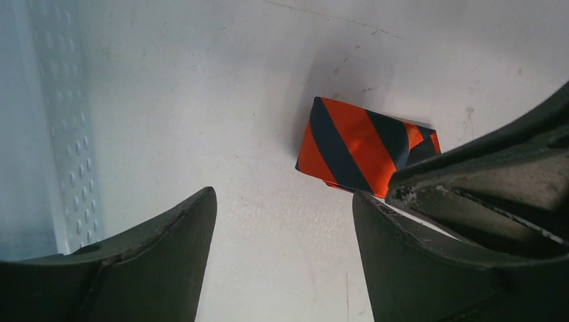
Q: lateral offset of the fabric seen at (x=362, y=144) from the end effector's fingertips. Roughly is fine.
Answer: Right: 0.06 m.
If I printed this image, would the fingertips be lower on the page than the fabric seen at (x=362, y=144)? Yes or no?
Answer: Yes.
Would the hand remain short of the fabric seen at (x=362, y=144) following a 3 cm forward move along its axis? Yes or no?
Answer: Yes.
